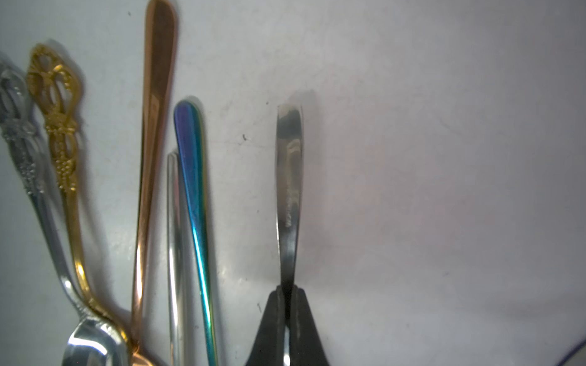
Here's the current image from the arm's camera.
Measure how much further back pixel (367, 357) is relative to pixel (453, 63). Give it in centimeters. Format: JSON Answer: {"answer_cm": 2.8}
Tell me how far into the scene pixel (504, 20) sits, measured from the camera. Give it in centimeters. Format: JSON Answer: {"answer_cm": 8.5}
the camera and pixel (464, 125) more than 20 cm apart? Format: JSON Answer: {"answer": false}
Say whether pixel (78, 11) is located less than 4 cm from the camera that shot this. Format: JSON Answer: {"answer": false}
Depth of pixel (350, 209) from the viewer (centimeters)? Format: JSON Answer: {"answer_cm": 9.8}
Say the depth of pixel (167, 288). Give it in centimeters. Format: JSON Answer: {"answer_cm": 10.2}
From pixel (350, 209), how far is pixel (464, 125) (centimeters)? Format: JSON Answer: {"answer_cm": 5.9}
